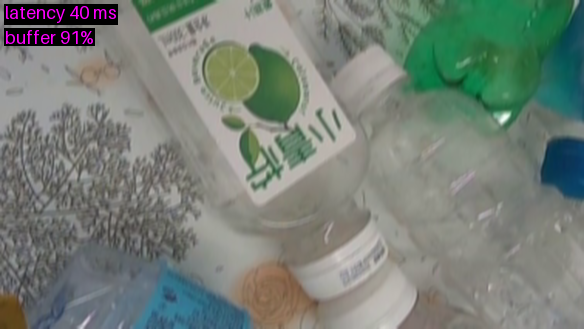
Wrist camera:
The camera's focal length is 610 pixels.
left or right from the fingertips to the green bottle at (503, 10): right
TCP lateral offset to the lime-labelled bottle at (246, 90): 1.1 inches to the left
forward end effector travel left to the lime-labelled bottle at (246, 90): 5.6 inches
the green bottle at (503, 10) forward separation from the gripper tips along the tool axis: 8.0 inches
